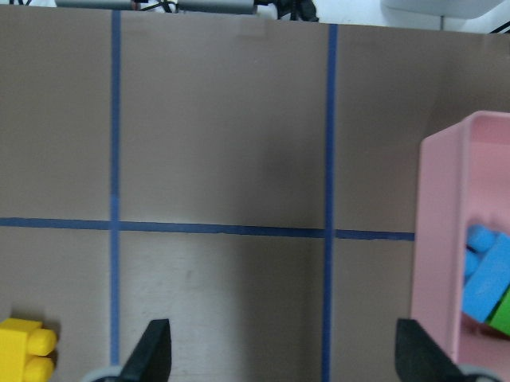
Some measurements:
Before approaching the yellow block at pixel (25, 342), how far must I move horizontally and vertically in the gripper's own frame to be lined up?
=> left by 25.3 cm, then down by 12.2 cm
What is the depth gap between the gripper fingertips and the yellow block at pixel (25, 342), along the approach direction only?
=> 21.0 cm
